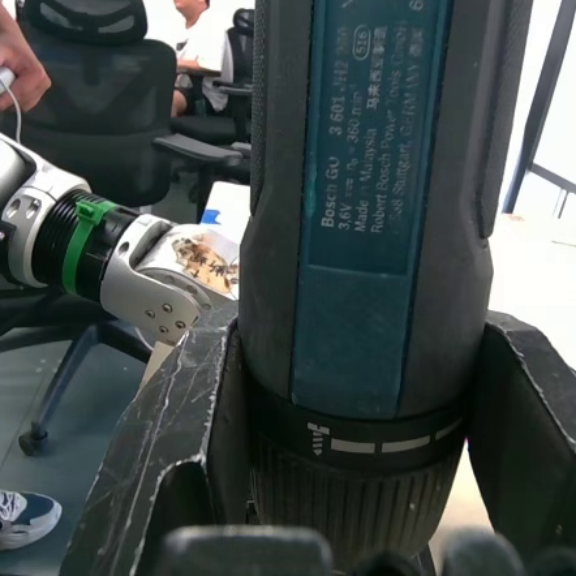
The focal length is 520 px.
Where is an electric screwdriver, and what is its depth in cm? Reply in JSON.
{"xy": [387, 60], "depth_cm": 5.9}
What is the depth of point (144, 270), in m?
0.254
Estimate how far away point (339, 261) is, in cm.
6.5
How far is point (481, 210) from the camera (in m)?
0.066
